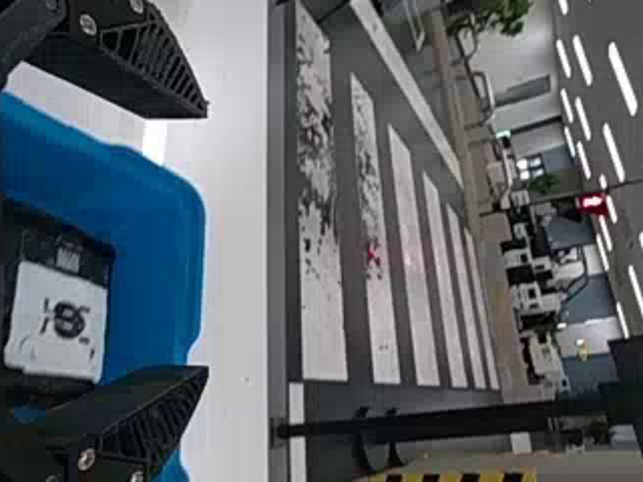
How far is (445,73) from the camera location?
7.032m

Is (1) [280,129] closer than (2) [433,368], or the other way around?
(1) [280,129]

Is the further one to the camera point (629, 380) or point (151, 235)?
point (629, 380)

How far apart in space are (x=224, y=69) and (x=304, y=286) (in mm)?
1513

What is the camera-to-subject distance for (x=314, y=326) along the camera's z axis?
2016mm

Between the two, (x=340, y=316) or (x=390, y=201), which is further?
(x=390, y=201)

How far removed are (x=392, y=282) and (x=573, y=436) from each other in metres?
9.634

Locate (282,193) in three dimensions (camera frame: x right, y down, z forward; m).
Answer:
(-0.174, -0.218, 2.033)

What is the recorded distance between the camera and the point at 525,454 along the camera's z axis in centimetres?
222.9

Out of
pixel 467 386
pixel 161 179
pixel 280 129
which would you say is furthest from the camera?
pixel 467 386

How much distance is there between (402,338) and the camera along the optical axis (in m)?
2.934

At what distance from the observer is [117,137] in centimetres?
40.1

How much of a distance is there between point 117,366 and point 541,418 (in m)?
1.268

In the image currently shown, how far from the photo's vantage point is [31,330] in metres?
0.249

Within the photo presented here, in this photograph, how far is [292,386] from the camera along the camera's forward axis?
70.16 inches

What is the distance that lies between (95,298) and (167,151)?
196mm

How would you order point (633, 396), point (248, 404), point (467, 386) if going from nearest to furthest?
point (248, 404)
point (633, 396)
point (467, 386)

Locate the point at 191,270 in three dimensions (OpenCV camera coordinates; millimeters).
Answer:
(-94, 21, 332)

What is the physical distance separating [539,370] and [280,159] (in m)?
7.569

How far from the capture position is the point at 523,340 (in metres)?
7.954

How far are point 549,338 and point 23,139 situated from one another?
9.275 meters

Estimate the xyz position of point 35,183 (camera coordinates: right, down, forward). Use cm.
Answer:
(-18.6, -3.8, 30.4)

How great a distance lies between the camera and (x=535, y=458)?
82.02 inches
